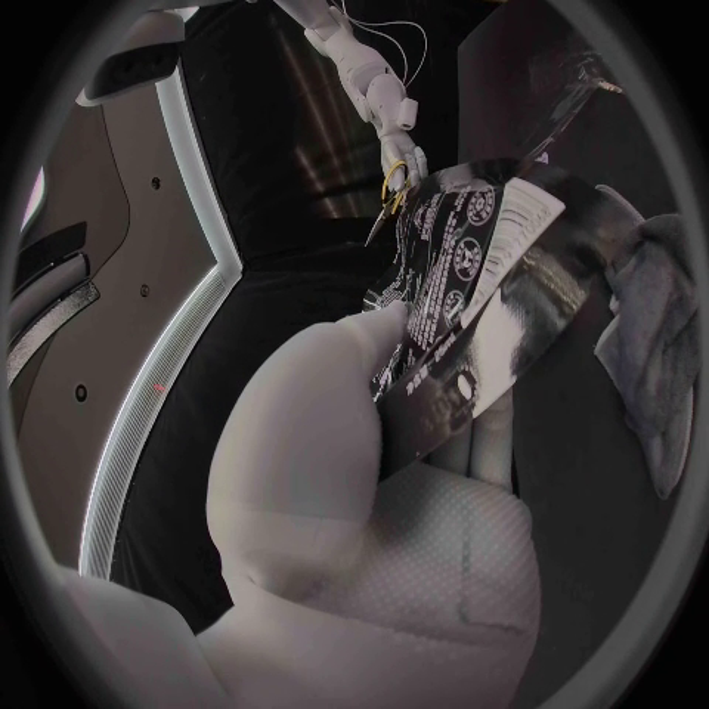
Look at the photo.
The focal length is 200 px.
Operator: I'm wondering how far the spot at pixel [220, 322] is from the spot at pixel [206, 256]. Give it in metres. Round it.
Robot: Approximately 0.4m
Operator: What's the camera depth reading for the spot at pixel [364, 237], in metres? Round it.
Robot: Approximately 1.4m
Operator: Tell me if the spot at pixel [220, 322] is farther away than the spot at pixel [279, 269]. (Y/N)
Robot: N
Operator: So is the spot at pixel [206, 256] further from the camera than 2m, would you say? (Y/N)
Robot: N
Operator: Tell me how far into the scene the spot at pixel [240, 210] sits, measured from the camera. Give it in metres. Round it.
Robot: Approximately 1.2m
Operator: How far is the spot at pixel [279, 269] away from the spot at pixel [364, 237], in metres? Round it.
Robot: Approximately 0.7m
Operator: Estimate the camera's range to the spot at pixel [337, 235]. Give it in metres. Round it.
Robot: Approximately 1.4m
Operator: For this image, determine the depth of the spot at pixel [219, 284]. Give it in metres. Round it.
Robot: Approximately 1.3m
